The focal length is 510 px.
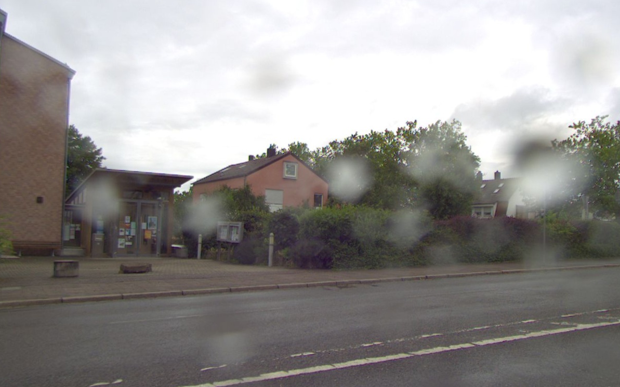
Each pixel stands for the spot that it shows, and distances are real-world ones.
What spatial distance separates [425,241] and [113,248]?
14.6m

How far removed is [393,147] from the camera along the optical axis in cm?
6156

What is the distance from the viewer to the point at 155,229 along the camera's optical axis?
1001 inches

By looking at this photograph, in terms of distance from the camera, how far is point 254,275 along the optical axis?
550 inches

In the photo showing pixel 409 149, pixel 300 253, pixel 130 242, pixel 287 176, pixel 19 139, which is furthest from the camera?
pixel 409 149

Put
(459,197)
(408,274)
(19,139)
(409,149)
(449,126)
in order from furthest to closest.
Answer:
(449,126) → (409,149) → (459,197) → (19,139) → (408,274)

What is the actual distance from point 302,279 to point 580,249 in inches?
711

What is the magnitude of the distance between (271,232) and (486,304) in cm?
1109

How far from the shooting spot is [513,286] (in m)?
11.9

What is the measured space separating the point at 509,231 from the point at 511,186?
47.1 meters

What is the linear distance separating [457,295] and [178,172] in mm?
17641

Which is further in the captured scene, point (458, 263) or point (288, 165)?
point (288, 165)

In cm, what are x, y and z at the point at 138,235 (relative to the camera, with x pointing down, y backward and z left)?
(198, -2494, 841)

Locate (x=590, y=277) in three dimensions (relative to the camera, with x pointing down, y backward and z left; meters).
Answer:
(2.24, -14.04, -7.71)

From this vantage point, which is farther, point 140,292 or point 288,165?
point 288,165

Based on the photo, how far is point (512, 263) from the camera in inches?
730

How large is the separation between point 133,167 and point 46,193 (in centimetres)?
433

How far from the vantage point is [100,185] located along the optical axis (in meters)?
25.7

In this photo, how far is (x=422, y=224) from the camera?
19276 mm

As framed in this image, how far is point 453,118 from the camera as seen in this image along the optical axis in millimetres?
64158

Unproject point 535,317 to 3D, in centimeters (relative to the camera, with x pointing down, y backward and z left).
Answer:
(177, -752, -333)

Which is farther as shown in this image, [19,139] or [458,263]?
[19,139]

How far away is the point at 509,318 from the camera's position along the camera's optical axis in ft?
24.6
